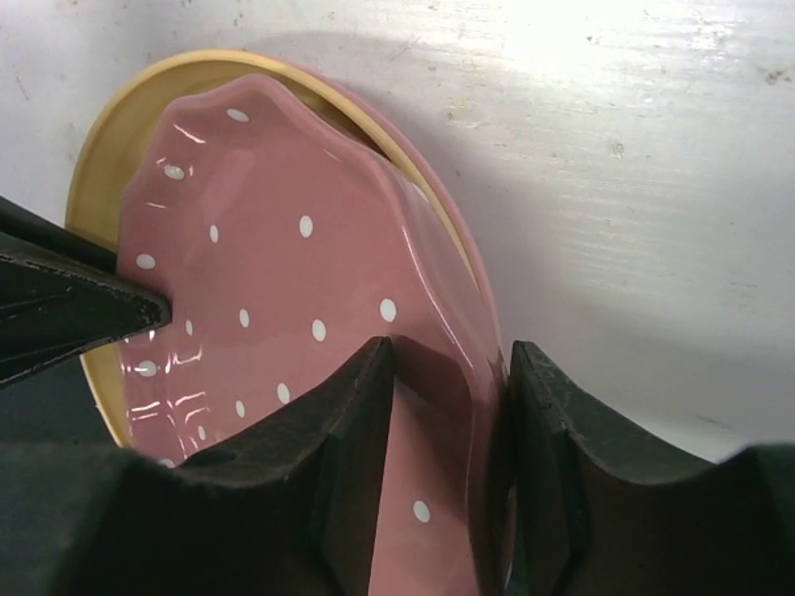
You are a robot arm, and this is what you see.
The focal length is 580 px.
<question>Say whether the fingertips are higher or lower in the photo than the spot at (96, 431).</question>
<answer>higher</answer>
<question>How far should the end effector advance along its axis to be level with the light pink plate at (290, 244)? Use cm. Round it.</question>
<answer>approx. 4 cm</answer>
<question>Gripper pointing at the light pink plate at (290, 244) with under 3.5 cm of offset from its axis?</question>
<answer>no</answer>
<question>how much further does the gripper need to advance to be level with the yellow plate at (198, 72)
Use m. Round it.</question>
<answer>approx. 0.09 m</answer>
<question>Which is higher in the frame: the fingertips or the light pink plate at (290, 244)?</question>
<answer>the light pink plate at (290, 244)</answer>
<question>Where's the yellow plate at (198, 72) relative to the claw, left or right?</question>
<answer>left</answer>
